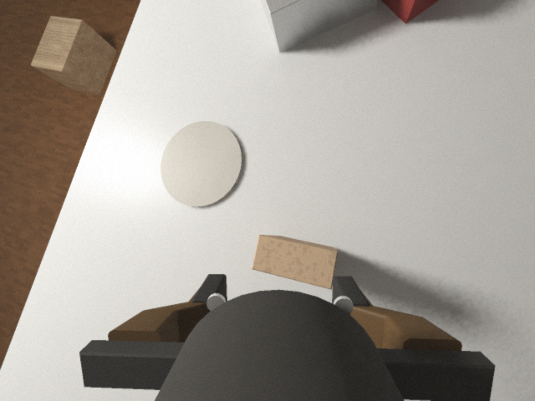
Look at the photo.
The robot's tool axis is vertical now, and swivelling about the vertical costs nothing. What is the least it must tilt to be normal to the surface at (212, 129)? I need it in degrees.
0

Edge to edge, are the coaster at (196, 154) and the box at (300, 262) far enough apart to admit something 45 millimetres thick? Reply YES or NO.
YES

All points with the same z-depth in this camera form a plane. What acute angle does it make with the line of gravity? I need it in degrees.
75

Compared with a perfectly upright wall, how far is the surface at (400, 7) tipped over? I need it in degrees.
0

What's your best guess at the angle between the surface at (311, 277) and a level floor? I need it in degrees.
0

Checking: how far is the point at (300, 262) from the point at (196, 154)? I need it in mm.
193

